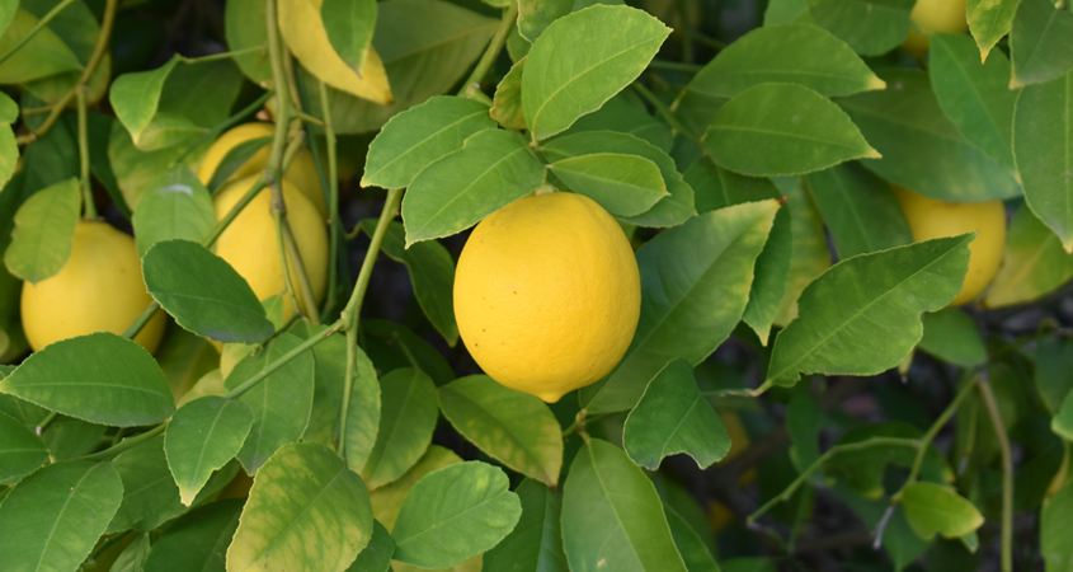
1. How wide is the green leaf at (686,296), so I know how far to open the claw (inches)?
1.8
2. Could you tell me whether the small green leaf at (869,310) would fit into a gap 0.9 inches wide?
No
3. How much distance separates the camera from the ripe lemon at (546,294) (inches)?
14.2
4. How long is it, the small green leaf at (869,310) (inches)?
3.8
